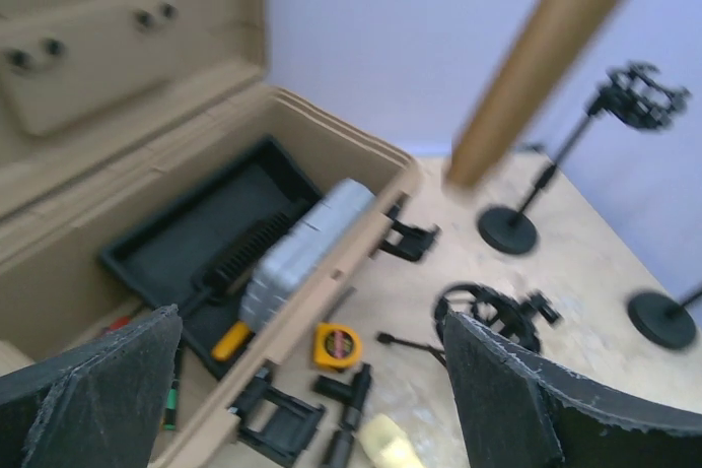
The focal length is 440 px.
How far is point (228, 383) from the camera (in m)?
0.32
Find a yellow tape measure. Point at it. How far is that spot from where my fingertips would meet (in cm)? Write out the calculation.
Where the fingertips would meet: at (312, 319), depth ≈ 14.8 cm
Yellow tape measure: at (337, 339), depth ≈ 53.4 cm
Ahead = object depth - fingertip depth = 53.4 - 14.8 = 38.6 cm
Right of the fingertips ≈ 0.9 cm
Down from the fingertips ≈ 8.8 cm
Distance = √(ahead² + right² + down²) = √(38.6² + 0.9² + 8.8²) = 39.6 cm
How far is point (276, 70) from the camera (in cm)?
65.2
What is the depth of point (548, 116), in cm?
92.9
